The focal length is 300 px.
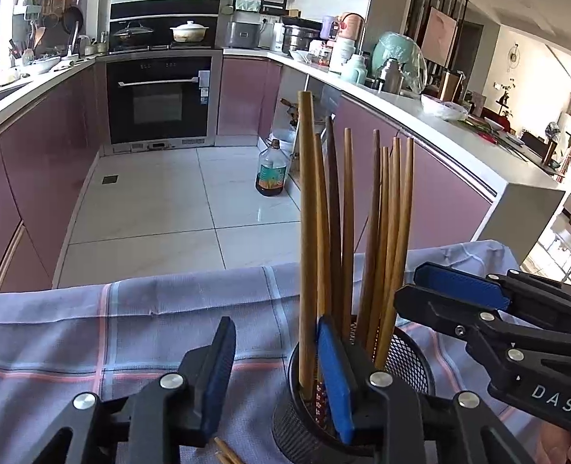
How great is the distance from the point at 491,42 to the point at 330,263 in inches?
196.85

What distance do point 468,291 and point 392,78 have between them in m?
1.284

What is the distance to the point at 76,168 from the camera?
136.8 cm

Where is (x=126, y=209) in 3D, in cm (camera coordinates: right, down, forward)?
(-88.5, -13.5, 149.7)

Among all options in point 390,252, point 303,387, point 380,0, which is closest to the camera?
point 303,387

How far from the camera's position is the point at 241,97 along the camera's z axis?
6.748ft

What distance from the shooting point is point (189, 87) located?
6.178 ft

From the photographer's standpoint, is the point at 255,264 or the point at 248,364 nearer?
the point at 248,364

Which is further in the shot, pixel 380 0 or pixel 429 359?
pixel 380 0

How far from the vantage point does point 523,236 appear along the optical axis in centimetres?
75.5

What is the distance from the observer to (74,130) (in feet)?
4.280

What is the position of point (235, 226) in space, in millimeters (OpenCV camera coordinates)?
(-260, -30, 1531)

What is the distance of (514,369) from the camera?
7.5 cm

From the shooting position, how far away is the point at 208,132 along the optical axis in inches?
85.32

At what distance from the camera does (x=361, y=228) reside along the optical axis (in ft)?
3.835

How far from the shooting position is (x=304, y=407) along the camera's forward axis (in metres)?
0.129

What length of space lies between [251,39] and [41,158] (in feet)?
5.446

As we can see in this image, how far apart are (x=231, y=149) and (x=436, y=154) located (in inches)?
70.07

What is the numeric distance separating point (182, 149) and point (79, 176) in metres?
0.877

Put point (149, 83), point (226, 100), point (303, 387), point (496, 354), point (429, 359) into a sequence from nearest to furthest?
1. point (496, 354)
2. point (303, 387)
3. point (429, 359)
4. point (149, 83)
5. point (226, 100)

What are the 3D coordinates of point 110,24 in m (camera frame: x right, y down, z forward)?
(-1.343, -1.660, 1.620)

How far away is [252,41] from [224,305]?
7.204ft

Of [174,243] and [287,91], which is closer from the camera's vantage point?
[174,243]
